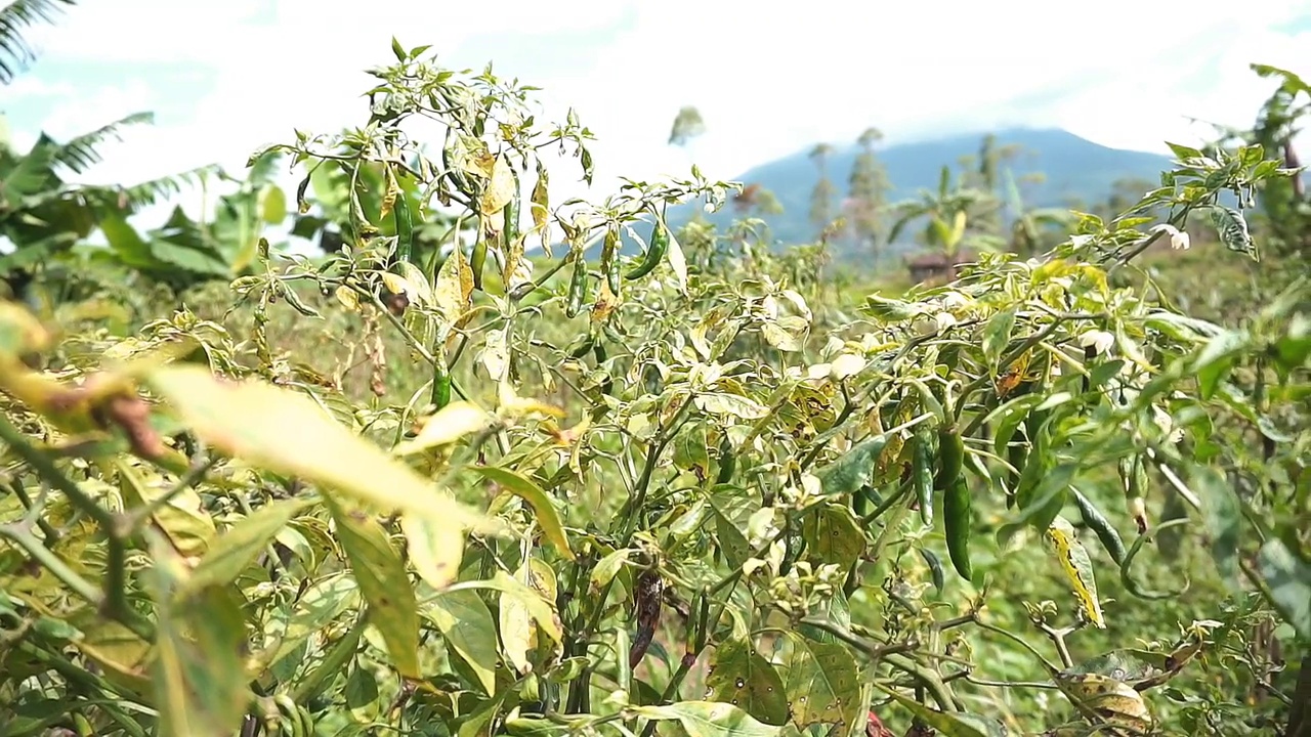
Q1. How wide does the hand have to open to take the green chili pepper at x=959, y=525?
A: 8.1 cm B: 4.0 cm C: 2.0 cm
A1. C: 2.0 cm

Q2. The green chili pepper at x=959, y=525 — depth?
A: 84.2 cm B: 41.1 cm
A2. A: 84.2 cm

